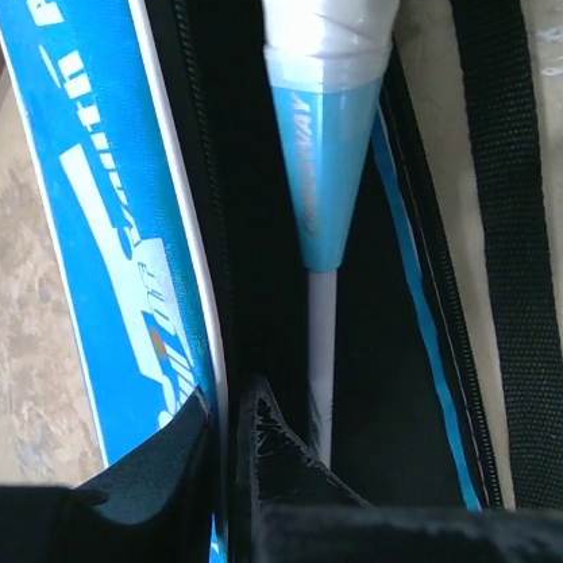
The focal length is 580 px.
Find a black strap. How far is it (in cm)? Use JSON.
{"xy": [506, 46], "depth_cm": 15.0}
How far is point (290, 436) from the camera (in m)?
0.103
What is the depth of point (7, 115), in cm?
28.6
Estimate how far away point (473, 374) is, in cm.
18.5
